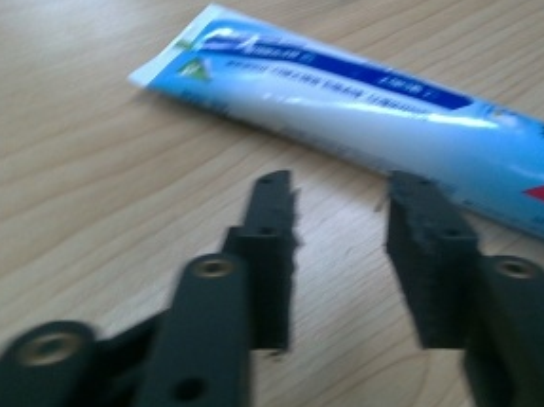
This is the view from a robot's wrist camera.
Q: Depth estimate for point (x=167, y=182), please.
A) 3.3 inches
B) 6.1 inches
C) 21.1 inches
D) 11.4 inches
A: B
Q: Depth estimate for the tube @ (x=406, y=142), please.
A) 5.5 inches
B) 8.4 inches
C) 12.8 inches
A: A
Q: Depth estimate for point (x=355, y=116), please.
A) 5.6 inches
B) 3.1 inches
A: A
